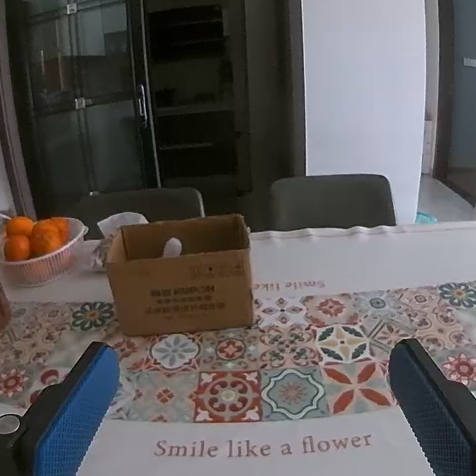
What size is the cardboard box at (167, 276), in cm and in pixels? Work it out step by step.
Physical size ≈ 22.9 cm
Edge pixels: (110, 282), (250, 269)
Apparent size = √((250 − 110)² + (282 − 269)²) = 141 px
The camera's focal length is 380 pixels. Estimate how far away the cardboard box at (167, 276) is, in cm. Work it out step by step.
Depth = focal length × physical size ÷ apparent size = 380 × 22.9 ÷ 141 = 61.7 cm
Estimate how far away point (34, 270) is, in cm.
77.5
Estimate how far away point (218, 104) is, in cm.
269.8
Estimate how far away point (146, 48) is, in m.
1.610
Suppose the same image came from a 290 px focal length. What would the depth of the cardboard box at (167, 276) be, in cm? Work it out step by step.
Depth = focal length × physical size ÷ apparent size = 290 × 22.9 ÷ 141 = 47.1 cm
